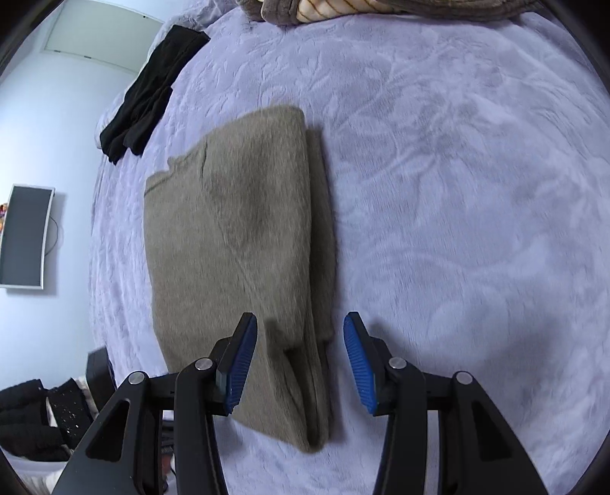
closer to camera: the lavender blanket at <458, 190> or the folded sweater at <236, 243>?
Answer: lavender blanket
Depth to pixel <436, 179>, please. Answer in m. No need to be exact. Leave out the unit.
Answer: 0.12
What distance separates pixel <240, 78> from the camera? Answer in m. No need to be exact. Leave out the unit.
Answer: 0.23
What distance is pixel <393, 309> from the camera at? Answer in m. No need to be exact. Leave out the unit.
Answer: 0.12
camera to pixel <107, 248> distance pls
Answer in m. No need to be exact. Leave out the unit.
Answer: 0.44
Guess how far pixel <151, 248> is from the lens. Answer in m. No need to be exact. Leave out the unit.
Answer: 0.22
